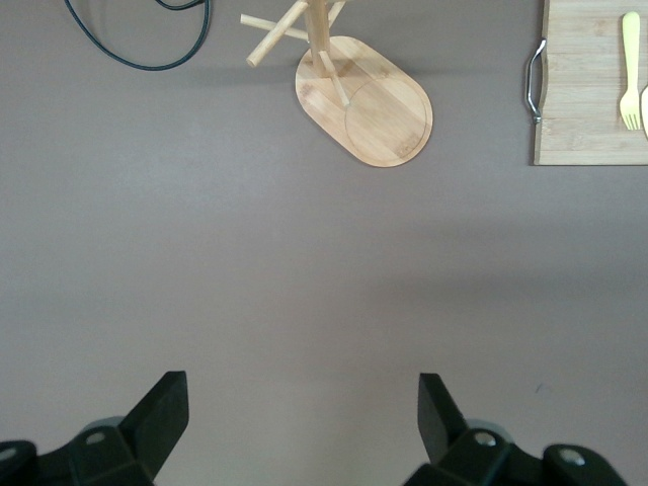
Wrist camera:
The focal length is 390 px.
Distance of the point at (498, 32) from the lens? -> roughly 566 mm
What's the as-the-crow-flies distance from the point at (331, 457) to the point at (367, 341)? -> roughly 213 mm
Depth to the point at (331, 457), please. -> roughly 662 mm
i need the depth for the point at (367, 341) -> roughly 633 mm
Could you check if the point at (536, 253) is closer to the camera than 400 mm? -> no
